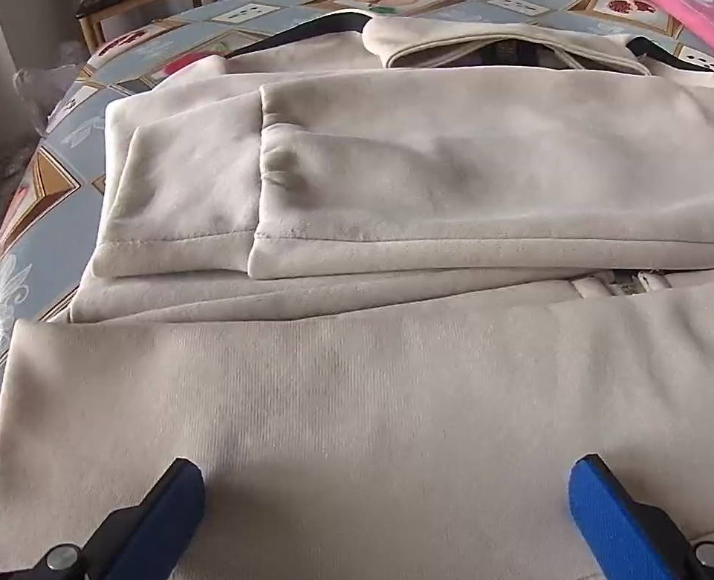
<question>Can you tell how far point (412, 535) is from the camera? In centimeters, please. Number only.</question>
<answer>9.9</answer>
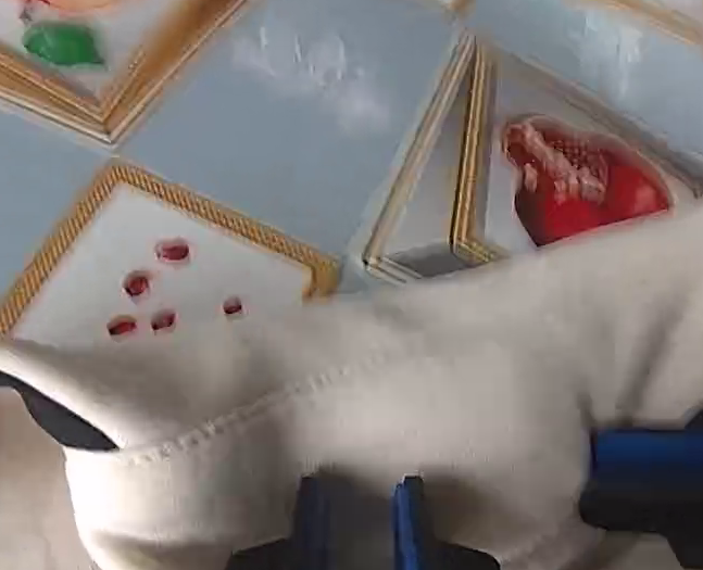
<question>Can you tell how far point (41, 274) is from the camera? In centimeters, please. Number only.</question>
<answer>14.4</answer>
